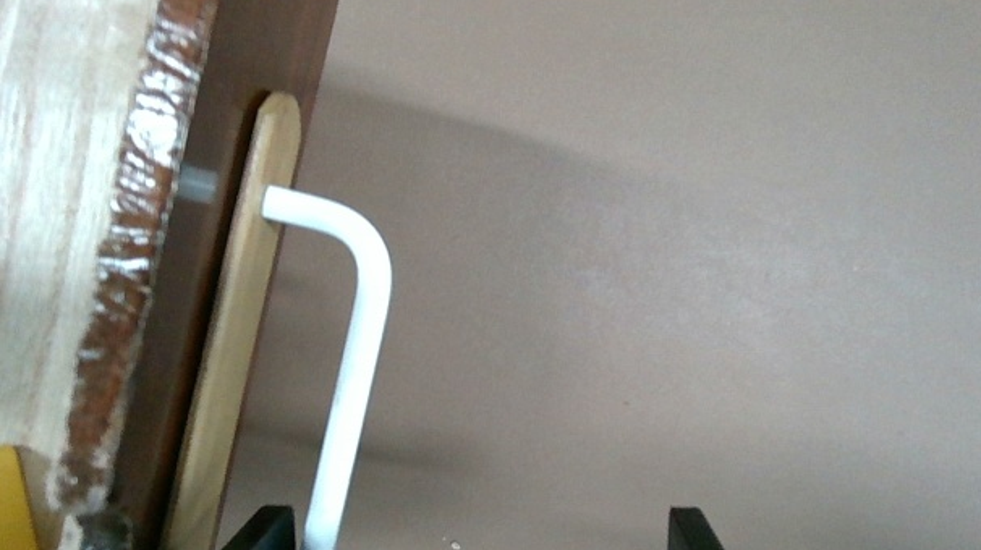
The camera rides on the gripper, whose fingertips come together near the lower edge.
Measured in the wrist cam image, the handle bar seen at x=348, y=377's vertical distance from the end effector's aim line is 4.8 cm up.
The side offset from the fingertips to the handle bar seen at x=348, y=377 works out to 2.8 cm to the left.
